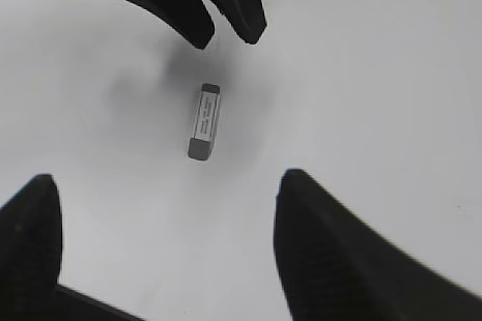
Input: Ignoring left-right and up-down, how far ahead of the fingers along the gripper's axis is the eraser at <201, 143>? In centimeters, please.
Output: Something like 23.0cm.
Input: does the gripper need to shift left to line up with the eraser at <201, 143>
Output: no
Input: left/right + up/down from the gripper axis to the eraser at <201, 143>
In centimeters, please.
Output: Go 2.6cm right and 10.9cm down.
